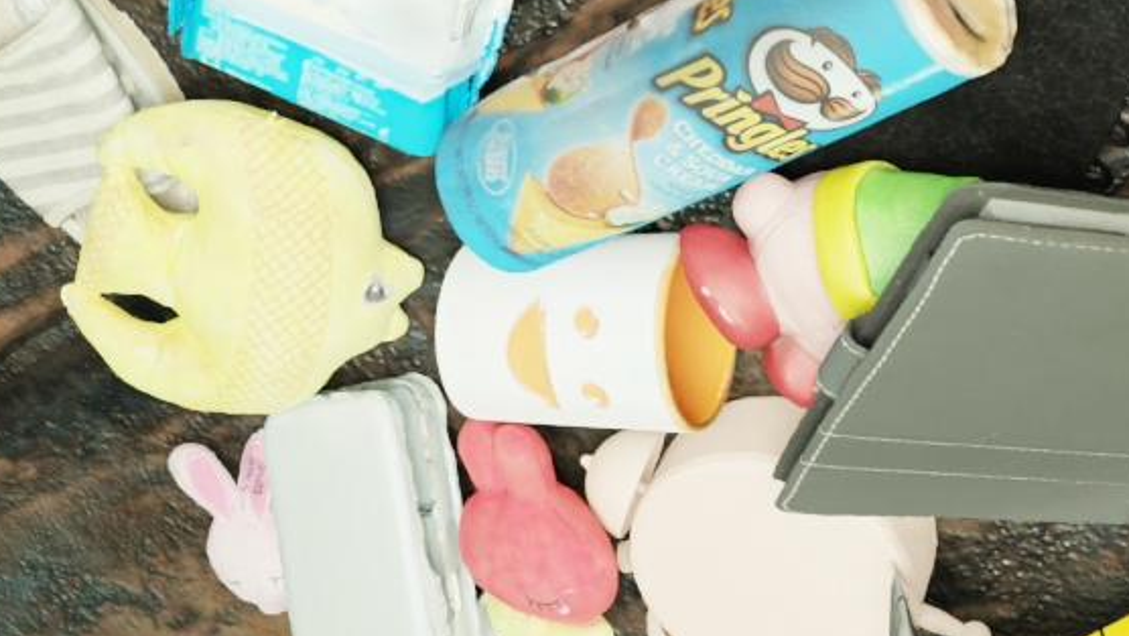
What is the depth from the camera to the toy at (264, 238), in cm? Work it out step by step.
Opposite edges: (64, 285), (421, 283)
Real size across the view ≈ 16.1 cm
Apparent size = √((421 - 64)² + (285 - 283)²) = 357 px
Focal length ≈ 1860 px
Depth = focal length × real size / apparent size = 1860 × 16.1 / 357 = 83.9 cm
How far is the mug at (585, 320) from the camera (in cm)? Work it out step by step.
Opposite edges: (434, 350), (736, 352)
Real size across the view ≈ 12.8 cm
Apparent size = √((736 - 434)² + (352 - 350)²) = 302 px
Depth = focal length × real size / apparent size = 1860 × 12.8 / 302 = 78.8 cm
